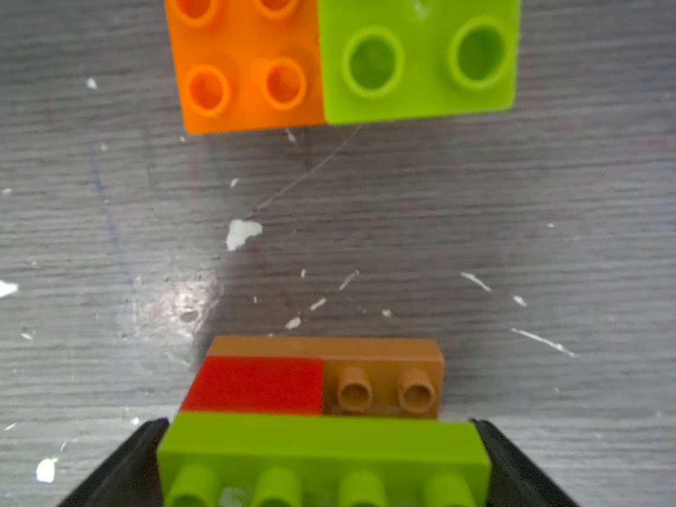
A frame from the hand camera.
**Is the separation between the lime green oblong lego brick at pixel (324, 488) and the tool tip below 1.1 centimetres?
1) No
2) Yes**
1) No

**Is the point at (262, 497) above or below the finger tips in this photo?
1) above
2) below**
2) below

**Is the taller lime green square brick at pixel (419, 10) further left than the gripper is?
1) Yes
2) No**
2) No

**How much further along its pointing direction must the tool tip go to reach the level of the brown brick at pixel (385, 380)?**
0.6 centimetres

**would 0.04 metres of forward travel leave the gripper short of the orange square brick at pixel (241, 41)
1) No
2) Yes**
1) No

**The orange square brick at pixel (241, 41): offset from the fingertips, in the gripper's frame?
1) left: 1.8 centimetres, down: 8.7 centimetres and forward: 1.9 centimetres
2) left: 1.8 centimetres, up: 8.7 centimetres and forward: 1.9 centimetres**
2) left: 1.8 centimetres, up: 8.7 centimetres and forward: 1.9 centimetres

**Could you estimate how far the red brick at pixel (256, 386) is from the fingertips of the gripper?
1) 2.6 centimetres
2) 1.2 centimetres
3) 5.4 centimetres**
1) 2.6 centimetres

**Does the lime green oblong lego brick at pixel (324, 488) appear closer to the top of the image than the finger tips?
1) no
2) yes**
1) no

